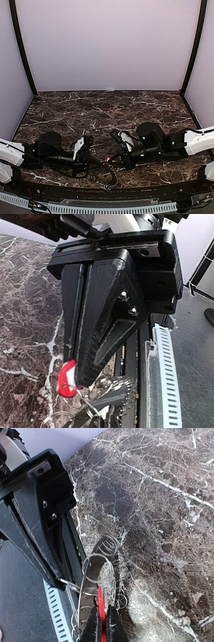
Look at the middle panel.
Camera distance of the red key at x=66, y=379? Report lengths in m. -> About 0.105 m.
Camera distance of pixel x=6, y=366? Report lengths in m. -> About 0.232 m.
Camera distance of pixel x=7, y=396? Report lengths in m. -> About 0.202 m.
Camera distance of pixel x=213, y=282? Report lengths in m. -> About 0.798 m.
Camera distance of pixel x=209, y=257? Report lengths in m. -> About 0.598 m.
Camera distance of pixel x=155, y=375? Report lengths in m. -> About 0.309 m.
